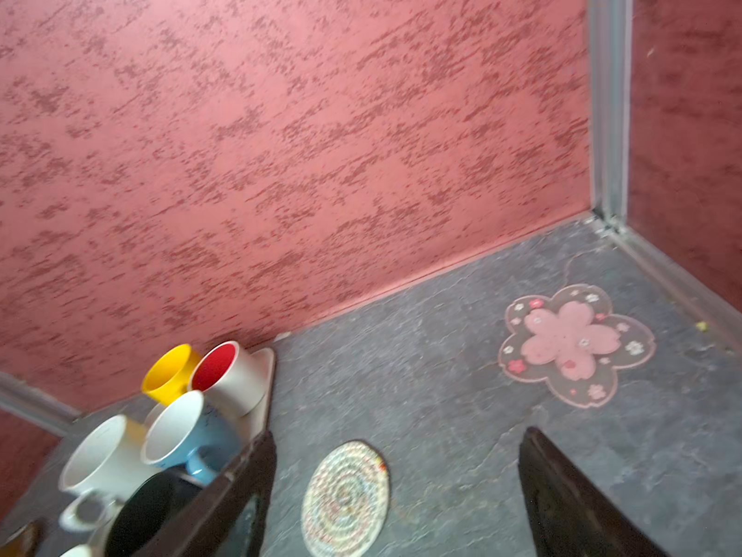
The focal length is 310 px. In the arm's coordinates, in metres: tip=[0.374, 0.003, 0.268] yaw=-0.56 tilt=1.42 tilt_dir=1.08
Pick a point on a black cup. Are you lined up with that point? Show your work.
Black cup: pixel (125, 538)
Where the gripper would land, going straight down: below the picture
Offset right in the picture ≈ -0.378 m
Offset up in the picture ≈ 0.062 m
Picture right, in the arm's axes = (cos(yaw), sin(yaw)) = (cos(-0.56), sin(-0.56)) = (0.847, -0.531)
Picture up, in the arm's axes = (-sin(yaw), cos(yaw)) = (0.531, 0.847)
Move = offset right × picture right + offset up × picture up = -0.378 × (0.847, -0.531) + 0.062 × (0.531, 0.847) = (-0.287, 0.253) m
Target = tip + move = (0.374, 0.003) + (-0.287, 0.253) = (0.087, 0.256) m
Distance to move = √((-0.287)² + 0.253²) = 0.383 m
Lined up (within 0.02 m)? 0.383 ≥ 0.02, so no
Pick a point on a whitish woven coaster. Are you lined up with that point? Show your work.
Whitish woven coaster: pixel (348, 494)
Where the gripper would land, going straight down: below the picture
Offset right in the picture ≈ -0.166 m
Offset up in the picture ≈ 0.095 m
Picture right, in the arm's axes = (cos(yaw), sin(yaw)) = (cos(-0.56), sin(-0.56)) = (0.847, -0.531)
Picture up, in the arm's axes = (-sin(yaw), cos(yaw)) = (0.531, 0.847)
Move = offset right × picture right + offset up × picture up = -0.166 × (0.847, -0.531) + 0.095 × (0.531, 0.847) = (-0.090, 0.169) m
Target = tip + move = (0.374, 0.003) + (-0.090, 0.169) = (0.284, 0.172) m
Distance to move = √((-0.090)² + 0.169²) = 0.191 m
Lined up (within 0.02 m)? 0.191 ≥ 0.02, so no
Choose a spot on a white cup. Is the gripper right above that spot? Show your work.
White cup: pixel (230, 376)
Where the gripper would land, going straight down: below the picture
Offset right in the picture ≈ -0.331 m
Offset up in the picture ≈ 0.235 m
Picture right, in the arm's axes = (cos(yaw), sin(yaw)) = (cos(-0.56), sin(-0.56)) = (0.847, -0.531)
Picture up, in the arm's axes = (-sin(yaw), cos(yaw)) = (0.531, 0.847)
Move = offset right × picture right + offset up × picture up = -0.331 × (0.847, -0.531) + 0.235 × (0.531, 0.847) = (-0.156, 0.375) m
Target = tip + move = (0.374, 0.003) + (-0.156, 0.375) = (0.218, 0.378) m
Distance to move = √((-0.156)² + 0.375²) = 0.406 m
Lined up (within 0.02 m)? 0.406 ≥ 0.02, so no
